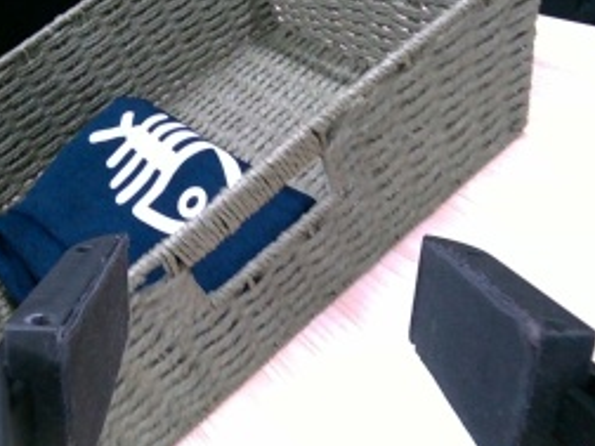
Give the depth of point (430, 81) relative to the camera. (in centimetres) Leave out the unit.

27.0

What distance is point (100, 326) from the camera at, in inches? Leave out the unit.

3.0

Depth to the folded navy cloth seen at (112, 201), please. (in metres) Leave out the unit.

0.339

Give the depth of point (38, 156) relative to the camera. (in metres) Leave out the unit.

0.402

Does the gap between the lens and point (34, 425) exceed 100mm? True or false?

False.

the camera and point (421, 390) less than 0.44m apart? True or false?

True.

